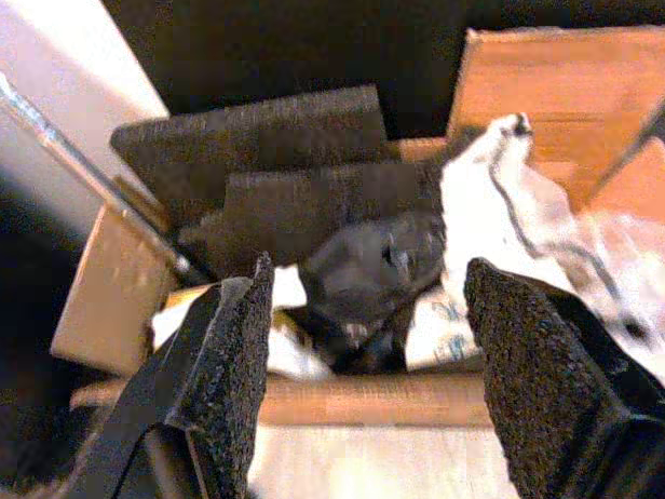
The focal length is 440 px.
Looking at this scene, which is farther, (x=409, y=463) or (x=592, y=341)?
(x=409, y=463)

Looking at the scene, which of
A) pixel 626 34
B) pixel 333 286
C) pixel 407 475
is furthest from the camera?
pixel 407 475

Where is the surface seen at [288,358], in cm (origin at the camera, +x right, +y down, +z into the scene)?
(-3.9, 9.7, 39.3)

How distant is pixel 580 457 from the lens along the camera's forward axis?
0.219 feet

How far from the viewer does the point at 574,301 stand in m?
0.077

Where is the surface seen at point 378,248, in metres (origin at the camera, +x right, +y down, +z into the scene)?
(0.040, -0.001, 0.382)

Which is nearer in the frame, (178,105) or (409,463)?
(178,105)

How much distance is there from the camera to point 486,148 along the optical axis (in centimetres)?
32.2

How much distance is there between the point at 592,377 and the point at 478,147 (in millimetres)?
286

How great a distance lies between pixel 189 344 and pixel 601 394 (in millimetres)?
63

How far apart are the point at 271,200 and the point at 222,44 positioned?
125 millimetres

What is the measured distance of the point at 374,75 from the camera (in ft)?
1.120

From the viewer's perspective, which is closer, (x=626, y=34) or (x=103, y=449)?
(x=103, y=449)

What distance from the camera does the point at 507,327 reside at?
88 mm

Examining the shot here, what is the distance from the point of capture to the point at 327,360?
496 millimetres

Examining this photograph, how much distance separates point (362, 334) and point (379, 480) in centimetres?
25.4

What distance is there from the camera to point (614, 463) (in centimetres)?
6.3

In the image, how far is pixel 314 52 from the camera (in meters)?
0.327

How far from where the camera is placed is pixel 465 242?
33.1cm

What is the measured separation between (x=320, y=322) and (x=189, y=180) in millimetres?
198

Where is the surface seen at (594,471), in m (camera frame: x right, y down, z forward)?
(0.039, 0.033, 0.065)

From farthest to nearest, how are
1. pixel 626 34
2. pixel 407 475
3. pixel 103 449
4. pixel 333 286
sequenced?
pixel 407 475
pixel 333 286
pixel 626 34
pixel 103 449

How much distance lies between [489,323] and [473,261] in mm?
16
